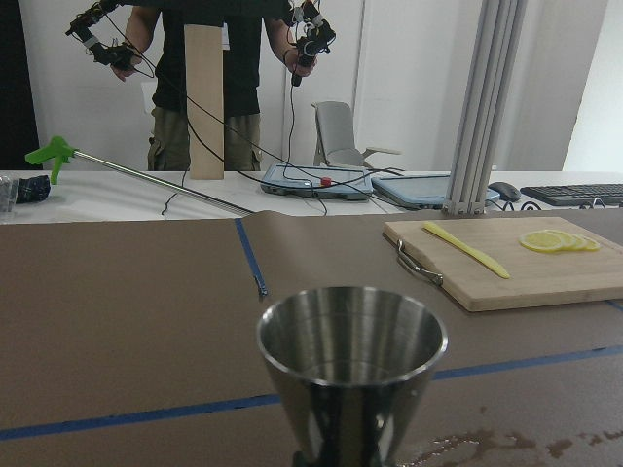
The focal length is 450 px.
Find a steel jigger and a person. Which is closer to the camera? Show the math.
Steel jigger: pixel (352, 389), depth ≈ 15.8 cm
Person: pixel (247, 58), depth ≈ 161.6 cm
Depths: 15.8 < 161.6
Answer: steel jigger
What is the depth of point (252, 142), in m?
1.70
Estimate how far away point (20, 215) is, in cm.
92.8
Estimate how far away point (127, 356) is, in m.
0.39
